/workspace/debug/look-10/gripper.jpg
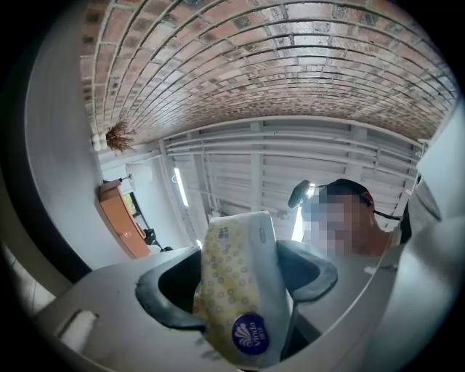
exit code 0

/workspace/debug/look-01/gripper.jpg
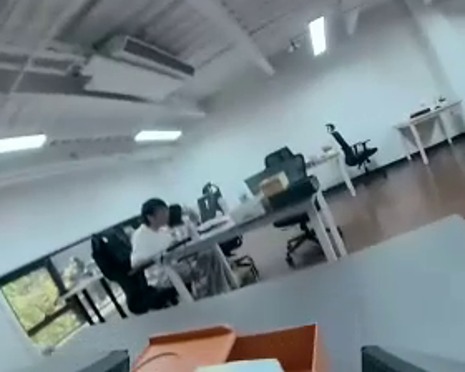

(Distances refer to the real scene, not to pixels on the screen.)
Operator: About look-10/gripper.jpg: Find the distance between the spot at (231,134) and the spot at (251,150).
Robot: About 43 centimetres.
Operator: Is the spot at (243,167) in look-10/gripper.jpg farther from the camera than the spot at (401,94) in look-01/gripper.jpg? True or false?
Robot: False.
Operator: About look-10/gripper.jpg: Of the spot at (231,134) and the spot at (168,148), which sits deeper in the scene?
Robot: The spot at (168,148).
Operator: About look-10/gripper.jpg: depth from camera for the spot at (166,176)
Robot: About 321 centimetres.
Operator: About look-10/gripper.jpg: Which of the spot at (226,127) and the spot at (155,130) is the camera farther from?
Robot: The spot at (226,127).
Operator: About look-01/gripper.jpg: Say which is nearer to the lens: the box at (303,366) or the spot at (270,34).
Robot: The box at (303,366).
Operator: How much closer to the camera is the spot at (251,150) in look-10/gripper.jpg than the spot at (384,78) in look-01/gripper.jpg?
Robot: 181 centimetres.
